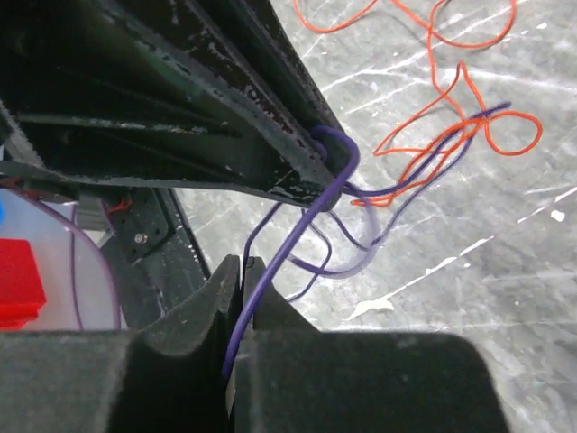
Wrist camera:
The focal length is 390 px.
From the lens, point (261, 121) is about 8.7 centimeters away.
The scene depth at point (557, 362) is 24.9 centimeters.
Point (478, 32) has a depth from the camera of 29.1 centimeters.
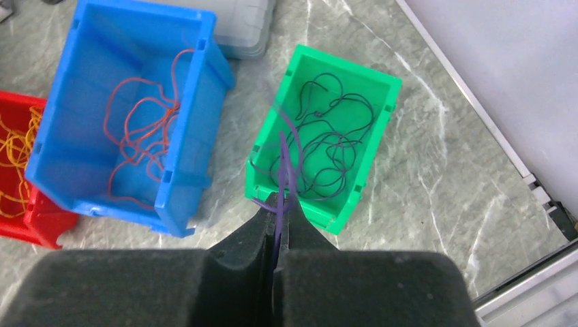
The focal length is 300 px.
From the lens, point (403, 69) is about 38.9 centimeters away.
The scene depth at point (548, 55) is 29.2 centimeters.
Point (466, 51) has a depth from the camera of 38.5 centimeters.
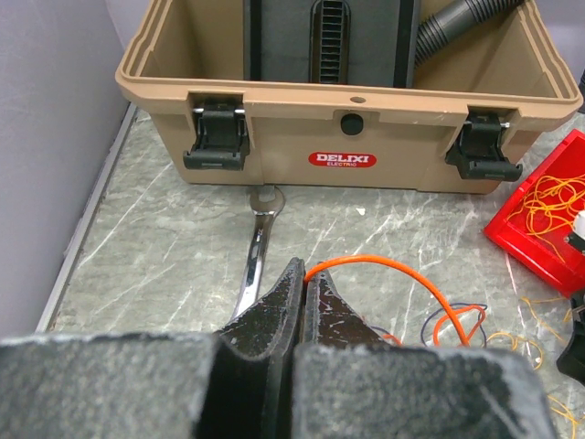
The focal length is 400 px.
From the lens, point (280, 43) is about 49.6 centimeters away.
The scene depth at point (81, 207) is 53.9 centimeters.
Point (558, 378) has a depth from the camera of 38.6 centimeters.
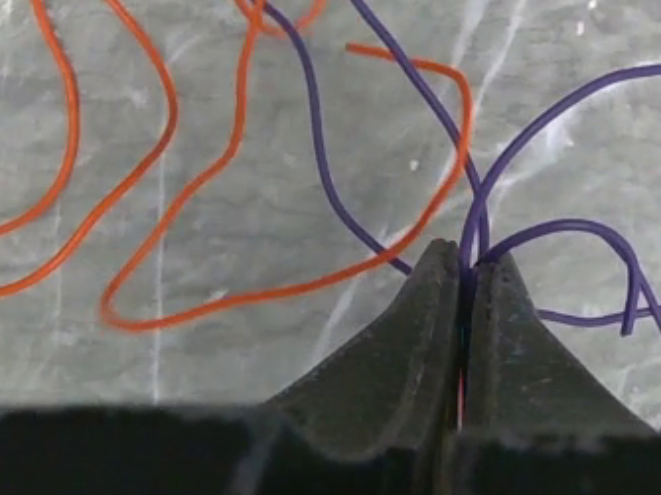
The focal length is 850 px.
From the lens, point (563, 202) is about 25.7 centimeters away.
The scene depth at point (103, 436) is 3.7 centimeters.
Point (225, 2) has a depth from the camera of 21.8 centimeters.
